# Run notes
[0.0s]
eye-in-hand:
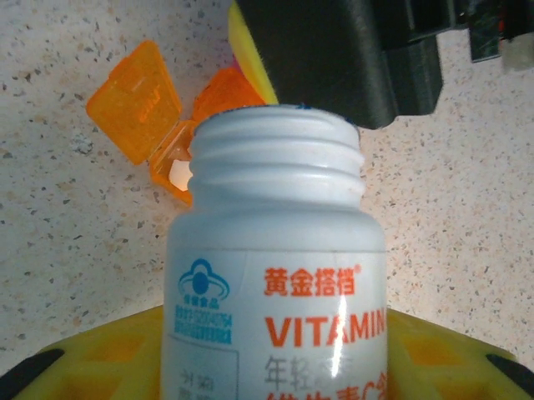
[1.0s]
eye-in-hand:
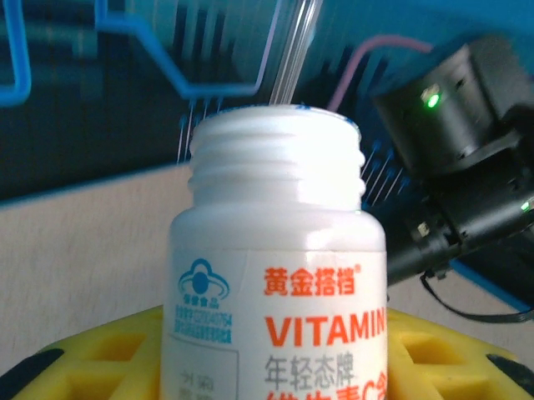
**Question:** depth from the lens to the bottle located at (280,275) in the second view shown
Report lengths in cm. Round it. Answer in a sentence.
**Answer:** The range from the camera to the bottle located at (280,275) in the second view shown is 5 cm.

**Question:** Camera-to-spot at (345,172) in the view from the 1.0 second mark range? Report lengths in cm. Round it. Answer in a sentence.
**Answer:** The spot at (345,172) in the view from the 1.0 second mark lies at roughly 6 cm from the camera.

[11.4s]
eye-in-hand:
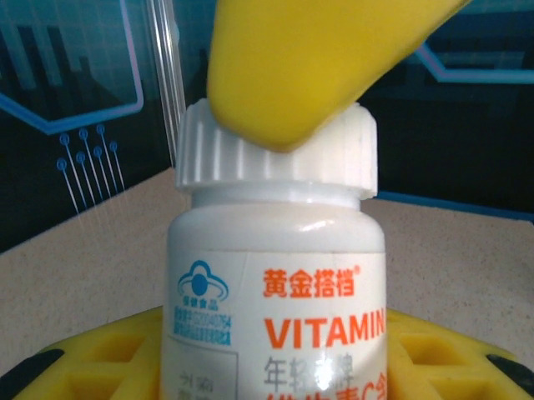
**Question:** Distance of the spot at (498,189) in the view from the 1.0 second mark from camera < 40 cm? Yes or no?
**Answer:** yes

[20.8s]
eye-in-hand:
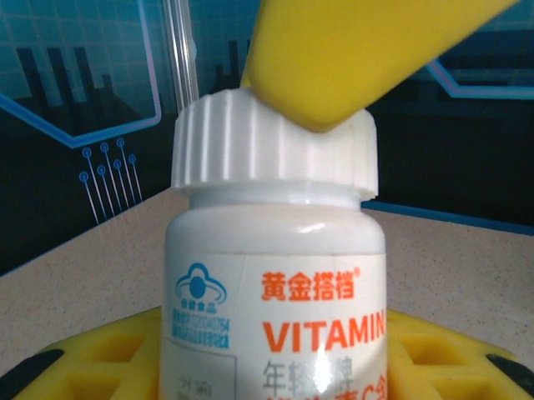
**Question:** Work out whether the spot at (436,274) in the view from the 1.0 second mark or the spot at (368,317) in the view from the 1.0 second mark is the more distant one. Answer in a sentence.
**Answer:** Between the spot at (436,274) in the view from the 1.0 second mark and the spot at (368,317) in the view from the 1.0 second mark, the object deeper in the scene is the spot at (436,274) in the view from the 1.0 second mark.

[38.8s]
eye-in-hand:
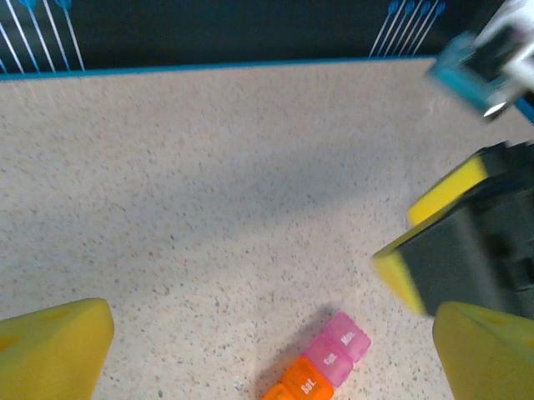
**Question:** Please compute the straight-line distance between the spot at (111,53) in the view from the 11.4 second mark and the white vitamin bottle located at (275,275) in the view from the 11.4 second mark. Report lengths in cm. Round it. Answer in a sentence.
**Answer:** Measured point to point, the spot at (111,53) in the view from the 11.4 second mark and the white vitamin bottle located at (275,275) in the view from the 11.4 second mark are 69 cm apart.

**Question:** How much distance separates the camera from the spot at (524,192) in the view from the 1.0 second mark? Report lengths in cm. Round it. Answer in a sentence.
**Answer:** The z-distance from the camera to the spot at (524,192) in the view from the 1.0 second mark is 19 cm.

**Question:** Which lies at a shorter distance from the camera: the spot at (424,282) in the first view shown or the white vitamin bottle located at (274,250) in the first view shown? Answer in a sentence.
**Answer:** Depth-wise, of the spot at (424,282) in the first view shown and the white vitamin bottle located at (274,250) in the first view shown, the nearer is the white vitamin bottle located at (274,250) in the first view shown.

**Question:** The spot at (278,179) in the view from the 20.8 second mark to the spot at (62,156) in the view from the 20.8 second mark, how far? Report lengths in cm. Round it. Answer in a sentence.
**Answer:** The 3D distance between the spot at (278,179) in the view from the 20.8 second mark and the spot at (62,156) in the view from the 20.8 second mark comes to 60 cm.

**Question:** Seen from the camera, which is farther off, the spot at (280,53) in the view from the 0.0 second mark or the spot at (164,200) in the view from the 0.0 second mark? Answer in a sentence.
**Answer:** When the spot at (280,53) in the view from the 0.0 second mark and the spot at (164,200) in the view from the 0.0 second mark are compared by camera distance, the farther is the spot at (164,200) in the view from the 0.0 second mark.

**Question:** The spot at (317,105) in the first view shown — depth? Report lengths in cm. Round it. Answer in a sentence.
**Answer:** The spot at (317,105) in the first view shown sits 10 cm from the camera.

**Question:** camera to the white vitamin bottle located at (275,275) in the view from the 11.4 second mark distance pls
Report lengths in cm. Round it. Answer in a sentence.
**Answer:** The estimated depth of the white vitamin bottle located at (275,275) in the view from the 11.4 second mark from the camera is 5 cm.

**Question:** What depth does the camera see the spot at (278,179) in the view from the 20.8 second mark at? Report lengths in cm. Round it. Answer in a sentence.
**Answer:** From the lens, the spot at (278,179) in the view from the 20.8 second mark is about 5 cm away.

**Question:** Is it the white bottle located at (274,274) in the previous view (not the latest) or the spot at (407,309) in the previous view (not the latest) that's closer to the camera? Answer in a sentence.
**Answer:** Of the white bottle located at (274,274) in the previous view (not the latest) and the spot at (407,309) in the previous view (not the latest), the one in front from the camera's view is the white bottle located at (274,274) in the previous view (not the latest).

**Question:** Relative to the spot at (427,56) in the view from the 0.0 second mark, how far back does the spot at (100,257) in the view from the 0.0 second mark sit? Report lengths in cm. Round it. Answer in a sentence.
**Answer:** With the spot at (427,56) in the view from the 0.0 second mark set to zero depth, the spot at (100,257) in the view from the 0.0 second mark sits at 5 cm.

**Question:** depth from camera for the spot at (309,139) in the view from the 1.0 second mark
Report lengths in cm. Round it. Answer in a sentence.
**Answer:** The spot at (309,139) in the view from the 1.0 second mark has a depth from the camera of 6 cm.

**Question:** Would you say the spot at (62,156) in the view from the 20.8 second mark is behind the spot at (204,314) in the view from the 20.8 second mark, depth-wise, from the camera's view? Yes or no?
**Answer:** yes

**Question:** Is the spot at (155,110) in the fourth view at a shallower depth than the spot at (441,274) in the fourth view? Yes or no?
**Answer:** no

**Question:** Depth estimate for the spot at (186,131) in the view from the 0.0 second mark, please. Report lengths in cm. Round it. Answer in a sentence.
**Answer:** The spot at (186,131) in the view from the 0.0 second mark lies at roughly 13 cm from the camera.

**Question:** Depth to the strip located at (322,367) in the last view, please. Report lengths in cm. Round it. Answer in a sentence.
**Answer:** Looking through the camera, the strip located at (322,367) in the last view is about 28 cm away.

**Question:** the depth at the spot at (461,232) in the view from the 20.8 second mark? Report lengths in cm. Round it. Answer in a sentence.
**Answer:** From where the picture was taken, the spot at (461,232) in the view from the 20.8 second mark is about 52 cm away.

